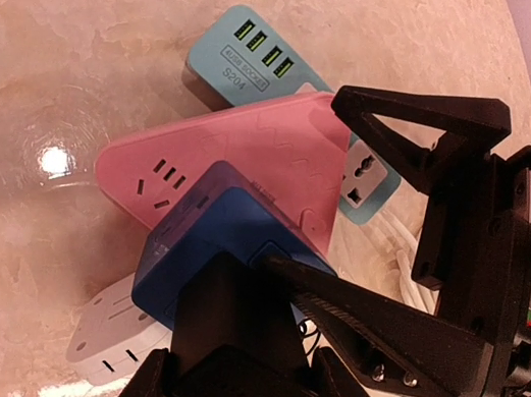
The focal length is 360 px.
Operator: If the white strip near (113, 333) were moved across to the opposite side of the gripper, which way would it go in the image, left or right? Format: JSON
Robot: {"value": "right"}
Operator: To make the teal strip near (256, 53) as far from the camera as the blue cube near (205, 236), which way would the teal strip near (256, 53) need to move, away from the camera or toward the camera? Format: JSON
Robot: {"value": "toward the camera"}
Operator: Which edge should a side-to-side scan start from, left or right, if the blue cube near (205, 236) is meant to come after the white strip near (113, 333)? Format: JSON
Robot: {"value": "left"}
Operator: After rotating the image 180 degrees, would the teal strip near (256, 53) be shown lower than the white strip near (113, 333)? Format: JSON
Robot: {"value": "yes"}
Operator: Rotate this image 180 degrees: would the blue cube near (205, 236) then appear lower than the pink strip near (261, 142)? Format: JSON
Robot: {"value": "no"}
